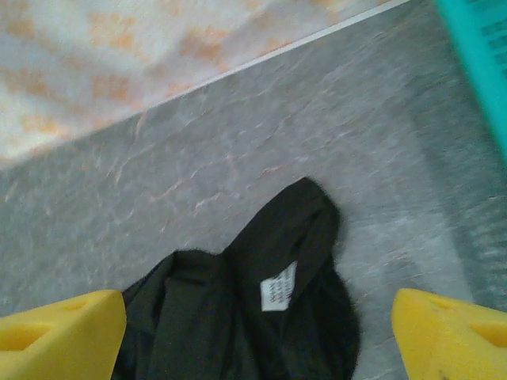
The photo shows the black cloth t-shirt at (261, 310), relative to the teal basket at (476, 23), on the left.
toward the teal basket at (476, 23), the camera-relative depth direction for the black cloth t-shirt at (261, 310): closer
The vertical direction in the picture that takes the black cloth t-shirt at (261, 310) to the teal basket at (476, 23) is up.
